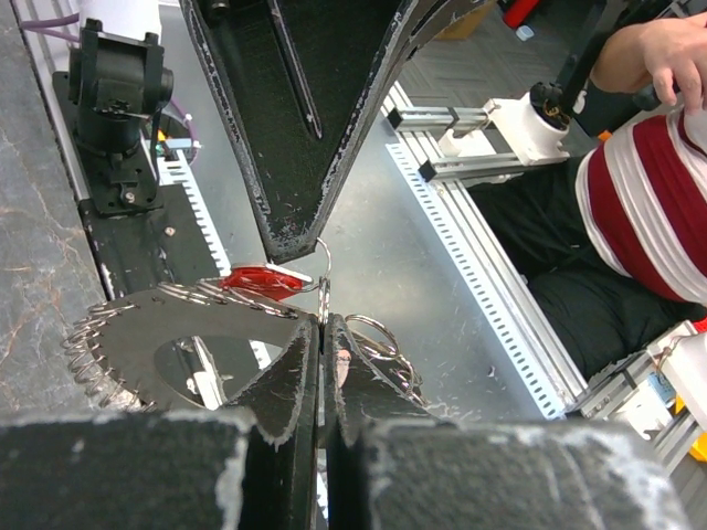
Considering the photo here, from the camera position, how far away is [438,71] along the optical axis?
110.18 inches

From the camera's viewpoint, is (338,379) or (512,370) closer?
(338,379)

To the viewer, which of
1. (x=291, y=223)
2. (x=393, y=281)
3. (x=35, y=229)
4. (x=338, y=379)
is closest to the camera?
(x=338, y=379)

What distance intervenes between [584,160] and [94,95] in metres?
0.844

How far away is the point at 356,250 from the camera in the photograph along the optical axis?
2.064ft

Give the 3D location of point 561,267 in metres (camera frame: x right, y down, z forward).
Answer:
(0.393, 0.005, 0.925)

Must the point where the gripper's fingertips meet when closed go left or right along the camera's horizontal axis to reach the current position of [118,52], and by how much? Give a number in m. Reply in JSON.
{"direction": "left", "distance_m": 0.194}

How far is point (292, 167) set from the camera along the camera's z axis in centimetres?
13.6

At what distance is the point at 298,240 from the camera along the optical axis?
136 millimetres

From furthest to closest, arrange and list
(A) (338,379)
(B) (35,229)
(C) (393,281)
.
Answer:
1. (C) (393,281)
2. (B) (35,229)
3. (A) (338,379)

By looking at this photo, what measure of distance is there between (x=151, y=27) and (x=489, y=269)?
0.556 m

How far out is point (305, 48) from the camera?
137 mm

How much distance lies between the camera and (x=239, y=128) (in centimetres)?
13.6

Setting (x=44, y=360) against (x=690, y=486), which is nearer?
(x=44, y=360)

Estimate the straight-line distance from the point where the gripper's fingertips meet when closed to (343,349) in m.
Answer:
0.038

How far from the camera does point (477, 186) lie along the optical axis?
1001mm

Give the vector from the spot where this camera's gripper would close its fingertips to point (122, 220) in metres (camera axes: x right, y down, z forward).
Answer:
(-0.232, -0.066, 0.335)

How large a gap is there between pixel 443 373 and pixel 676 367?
434 mm

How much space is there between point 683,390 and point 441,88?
7.482 feet

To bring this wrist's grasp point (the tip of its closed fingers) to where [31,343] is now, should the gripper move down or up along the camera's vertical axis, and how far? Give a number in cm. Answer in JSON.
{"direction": "down", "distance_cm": 4.8}

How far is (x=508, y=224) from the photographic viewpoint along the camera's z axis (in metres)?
0.982

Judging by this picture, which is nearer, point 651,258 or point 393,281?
point 393,281

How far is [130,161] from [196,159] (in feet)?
0.271

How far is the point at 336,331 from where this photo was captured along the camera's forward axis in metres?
0.125

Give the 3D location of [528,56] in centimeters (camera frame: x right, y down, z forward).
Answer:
(131.2, -156.7, 365.0)

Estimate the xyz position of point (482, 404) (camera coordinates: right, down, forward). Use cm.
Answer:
(16.0, 17.5, 60.5)

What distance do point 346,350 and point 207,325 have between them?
0.059 m
